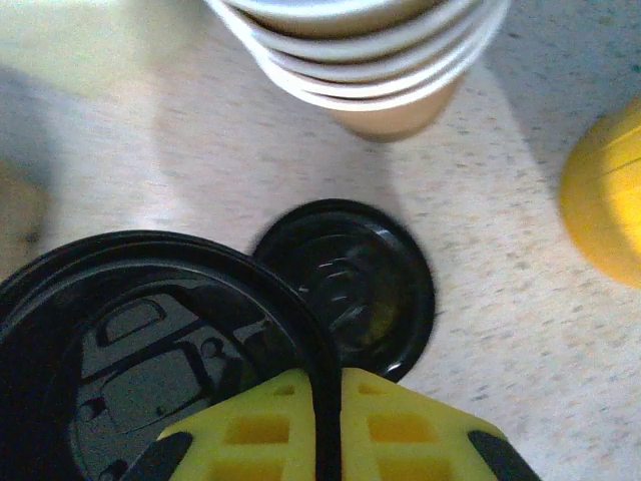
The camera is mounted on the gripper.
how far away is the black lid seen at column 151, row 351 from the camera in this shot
around 9.8 centimeters
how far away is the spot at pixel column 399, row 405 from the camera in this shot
around 7.2 centimeters
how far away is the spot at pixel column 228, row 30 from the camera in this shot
around 23.8 centimeters
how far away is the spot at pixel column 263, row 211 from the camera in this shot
around 22.8 centimeters
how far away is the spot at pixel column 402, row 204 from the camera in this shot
around 20.9 centimeters
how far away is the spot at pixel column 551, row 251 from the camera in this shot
around 19.1 centimeters
